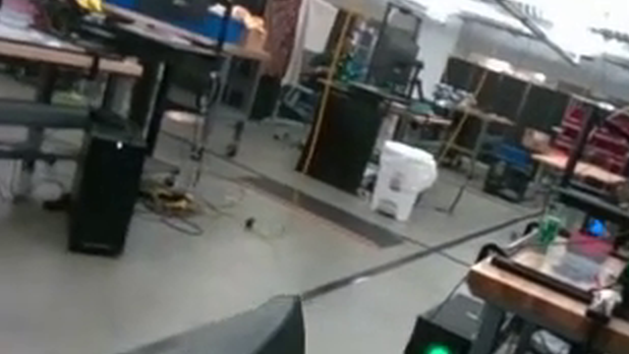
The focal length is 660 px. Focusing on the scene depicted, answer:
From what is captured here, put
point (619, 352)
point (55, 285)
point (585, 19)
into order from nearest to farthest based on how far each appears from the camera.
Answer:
1. point (619, 352)
2. point (55, 285)
3. point (585, 19)

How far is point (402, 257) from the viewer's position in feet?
15.538

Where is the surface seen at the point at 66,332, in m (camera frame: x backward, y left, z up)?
(-2.598, 0.914, -0.587)

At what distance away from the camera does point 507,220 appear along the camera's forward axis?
574.5cm

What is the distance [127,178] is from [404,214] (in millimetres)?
2879

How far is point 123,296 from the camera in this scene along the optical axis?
3.029 metres

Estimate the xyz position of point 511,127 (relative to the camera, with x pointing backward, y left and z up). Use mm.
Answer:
(-5487, -1687, 428)

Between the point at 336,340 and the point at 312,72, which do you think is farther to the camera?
the point at 312,72

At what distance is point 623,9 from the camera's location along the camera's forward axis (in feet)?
16.111

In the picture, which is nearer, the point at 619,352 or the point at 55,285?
the point at 619,352

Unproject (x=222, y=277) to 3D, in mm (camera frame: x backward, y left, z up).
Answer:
(-3521, 462, -529)

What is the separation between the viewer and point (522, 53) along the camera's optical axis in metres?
5.432

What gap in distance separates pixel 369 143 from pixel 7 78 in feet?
9.364

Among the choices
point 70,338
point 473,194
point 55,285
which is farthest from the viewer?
point 473,194

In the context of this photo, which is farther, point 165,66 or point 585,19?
point 585,19

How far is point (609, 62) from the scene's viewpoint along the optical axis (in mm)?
5050

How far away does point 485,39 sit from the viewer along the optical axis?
18.233 feet

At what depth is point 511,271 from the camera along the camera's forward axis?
178.5 centimetres

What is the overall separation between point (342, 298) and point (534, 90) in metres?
2.798

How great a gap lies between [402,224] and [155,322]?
3.055 m

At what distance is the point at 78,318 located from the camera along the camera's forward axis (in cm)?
273.0

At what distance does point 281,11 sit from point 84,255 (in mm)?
3337

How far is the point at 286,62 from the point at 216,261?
2764 millimetres
